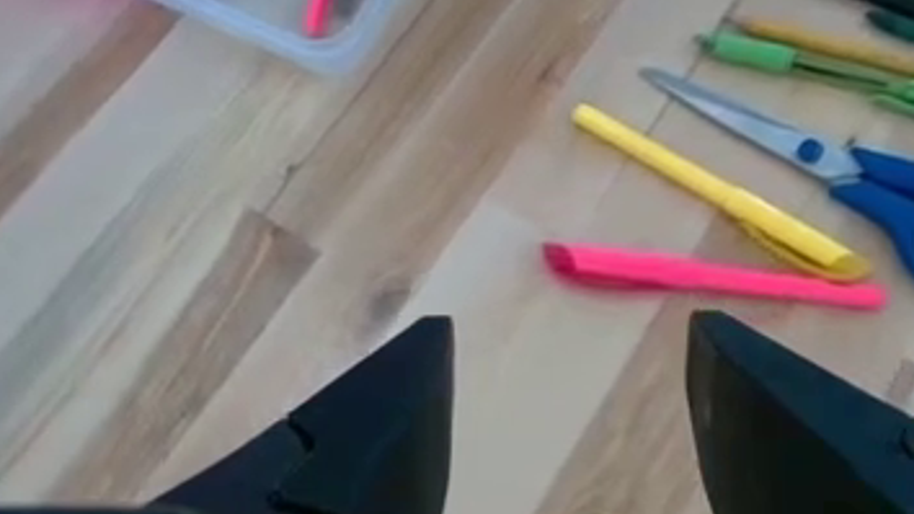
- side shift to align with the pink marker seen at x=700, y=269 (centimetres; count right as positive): 7.1
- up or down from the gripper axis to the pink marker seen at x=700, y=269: down
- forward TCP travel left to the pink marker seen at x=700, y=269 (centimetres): 21.3
